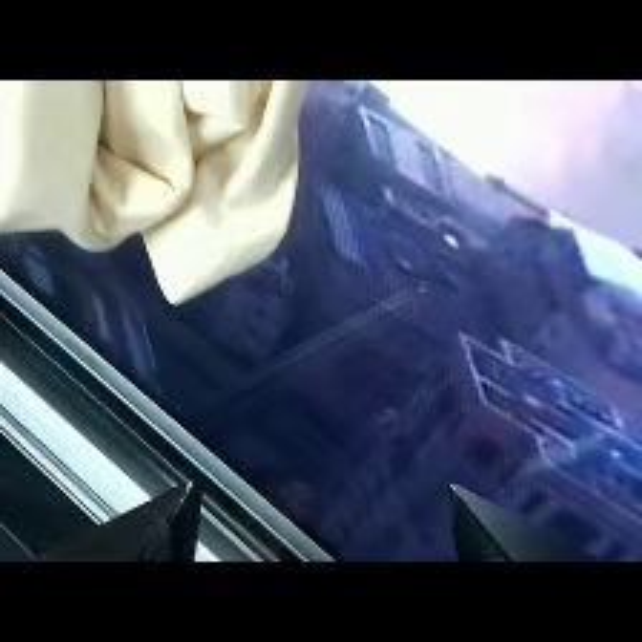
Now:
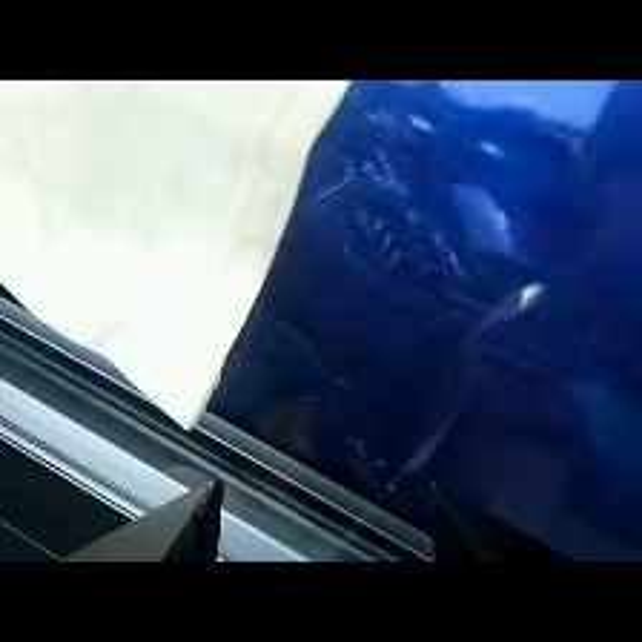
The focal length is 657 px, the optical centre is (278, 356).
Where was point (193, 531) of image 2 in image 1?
on the gripper
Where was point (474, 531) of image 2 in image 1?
on the gripper
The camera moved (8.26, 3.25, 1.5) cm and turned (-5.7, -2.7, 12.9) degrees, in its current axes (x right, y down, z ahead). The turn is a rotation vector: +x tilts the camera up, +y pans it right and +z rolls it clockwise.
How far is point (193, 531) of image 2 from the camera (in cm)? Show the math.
Match in image 1: it moves with the camera, so can't triangulate
Estimated depth ≈ 16.7 cm
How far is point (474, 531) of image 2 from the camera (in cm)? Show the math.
Match in image 1: it moves with the camera, so can't triangulate
Estimated depth ≈ 15.5 cm
